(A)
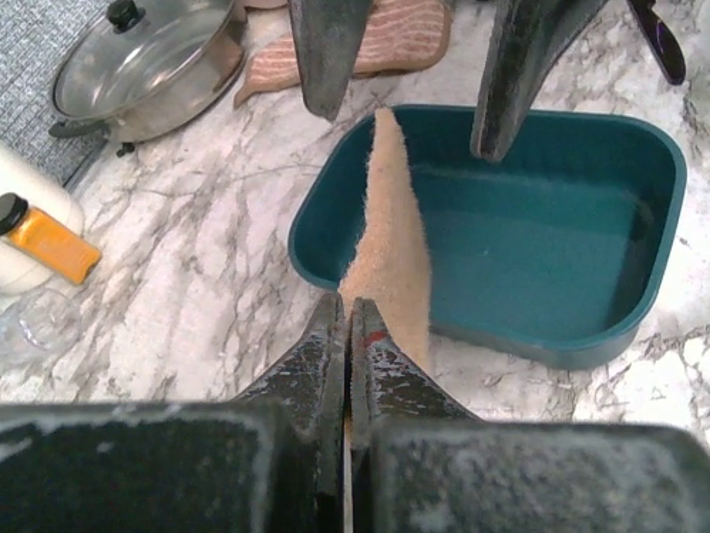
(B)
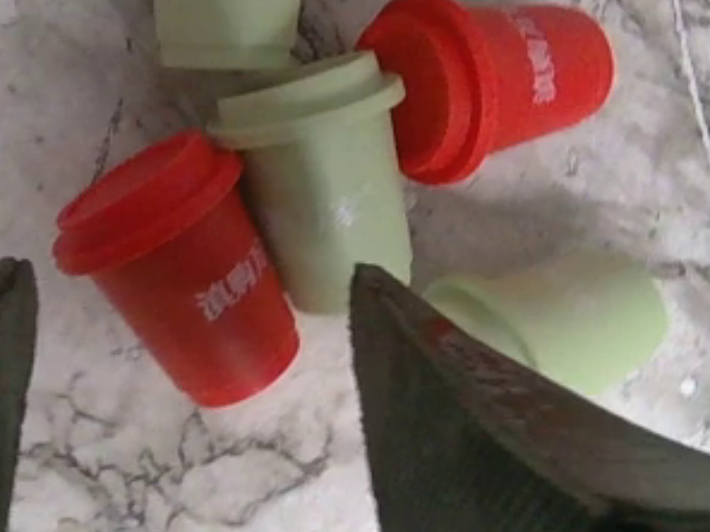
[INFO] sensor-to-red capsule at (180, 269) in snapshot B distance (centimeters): 15
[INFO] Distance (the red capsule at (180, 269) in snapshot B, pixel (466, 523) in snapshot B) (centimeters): 8
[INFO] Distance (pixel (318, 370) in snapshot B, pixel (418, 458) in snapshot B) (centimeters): 9
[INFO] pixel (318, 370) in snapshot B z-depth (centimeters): 19
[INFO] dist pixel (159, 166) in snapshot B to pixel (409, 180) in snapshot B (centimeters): 7
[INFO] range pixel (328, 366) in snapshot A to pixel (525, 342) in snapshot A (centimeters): 23
